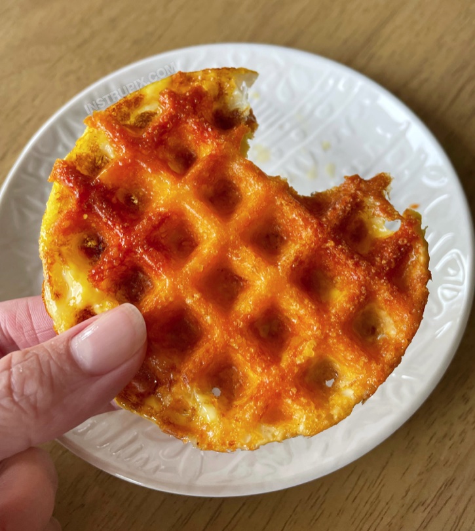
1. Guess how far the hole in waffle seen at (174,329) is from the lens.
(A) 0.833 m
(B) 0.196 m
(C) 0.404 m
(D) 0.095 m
(B)
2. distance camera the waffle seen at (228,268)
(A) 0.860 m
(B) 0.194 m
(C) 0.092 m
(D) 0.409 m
(B)
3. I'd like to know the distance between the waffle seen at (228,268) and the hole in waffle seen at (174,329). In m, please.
0.022 m.
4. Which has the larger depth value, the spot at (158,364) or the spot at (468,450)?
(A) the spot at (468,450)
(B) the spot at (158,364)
(A)
